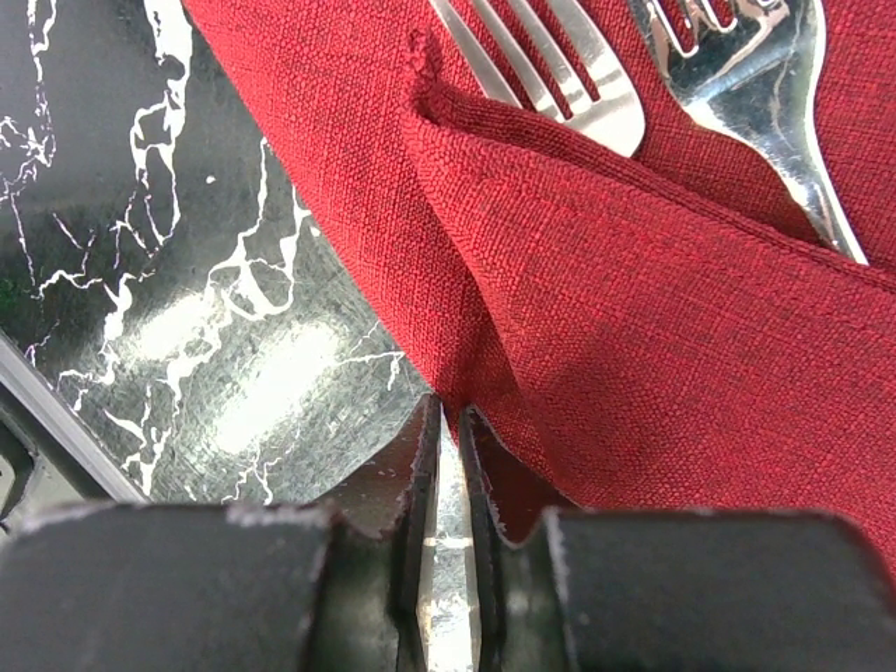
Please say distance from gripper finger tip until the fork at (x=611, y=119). ~3 inches
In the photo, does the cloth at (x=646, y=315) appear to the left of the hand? no
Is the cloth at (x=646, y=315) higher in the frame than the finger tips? yes
